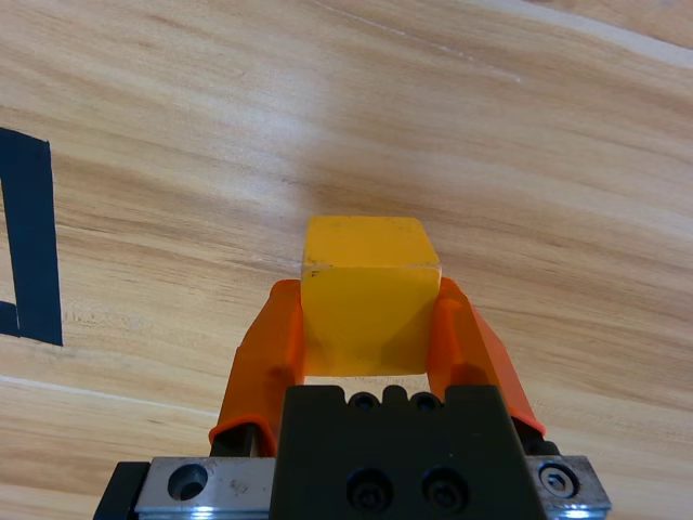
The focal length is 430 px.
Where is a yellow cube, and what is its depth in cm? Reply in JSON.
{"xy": [371, 268], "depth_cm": 12.0}
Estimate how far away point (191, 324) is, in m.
0.20
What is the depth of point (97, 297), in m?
0.20
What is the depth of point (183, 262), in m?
0.19
